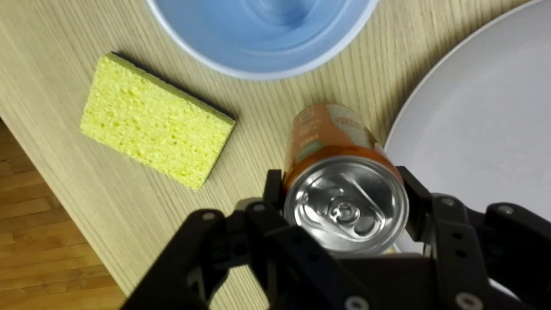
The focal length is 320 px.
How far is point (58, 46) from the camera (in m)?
0.255
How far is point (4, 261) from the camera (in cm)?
149.8
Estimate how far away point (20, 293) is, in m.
1.576
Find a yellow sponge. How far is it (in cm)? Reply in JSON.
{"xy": [159, 120], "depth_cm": 24.7}
